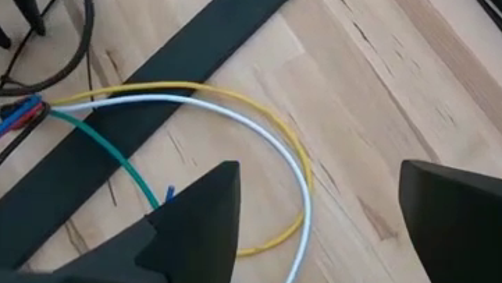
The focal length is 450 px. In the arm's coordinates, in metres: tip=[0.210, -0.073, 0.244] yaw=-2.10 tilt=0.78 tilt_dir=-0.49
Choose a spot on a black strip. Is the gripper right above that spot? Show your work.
Black strip: pixel (4, 237)
Going straight down, the gripper lands at: (303, 263)
Offset right in the picture ≈ -0.233 m
Offset up in the picture ≈ 0.016 m
Picture right, in the arm's axes = (cos(yaw), sin(yaw)) = (cos(-2.10), sin(-2.10)) = (-0.505, -0.863)
Picture up, in the arm's axes = (-sin(yaw), cos(yaw)) = (0.863, -0.505)
Move = offset right · picture right + offset up · picture up = -0.233 · (-0.505, -0.863) + 0.016 · (0.863, -0.505) = (0.131, 0.193) m
New position = tip + move = (0.210, -0.073) + (0.131, 0.193) = (0.341, 0.120) m
Distance to move = √(0.131² + 0.193²) = 0.233 m
Lined up (within 0.02 m)? 0.233 ≥ 0.02, so no
